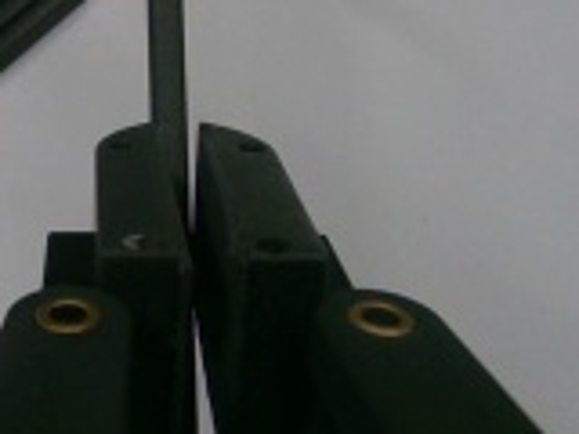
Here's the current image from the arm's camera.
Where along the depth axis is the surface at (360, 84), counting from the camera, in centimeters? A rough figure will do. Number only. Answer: 19
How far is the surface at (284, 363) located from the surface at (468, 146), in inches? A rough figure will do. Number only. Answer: 4
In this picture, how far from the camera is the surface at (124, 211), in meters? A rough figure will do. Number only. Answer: 0.08
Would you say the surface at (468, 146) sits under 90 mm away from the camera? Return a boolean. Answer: false
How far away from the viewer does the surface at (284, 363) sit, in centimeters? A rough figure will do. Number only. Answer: 8
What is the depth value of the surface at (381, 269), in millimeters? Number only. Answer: 166
